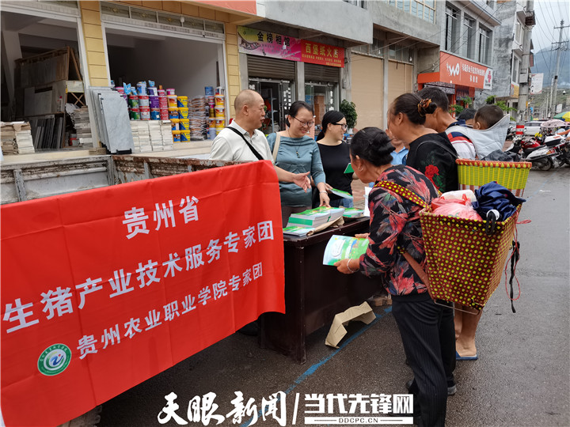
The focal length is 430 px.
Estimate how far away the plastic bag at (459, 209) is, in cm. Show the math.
Endpoints: (431, 212), (481, 219)
Actual span: about 21.7 cm
Span in pixels = sqrt((481 - 431)^2 + (219 - 212)^2) = 50 px
Depth = focal length * actual span / span in pixels = 430 * 21.7 / 50 = 186.6 cm
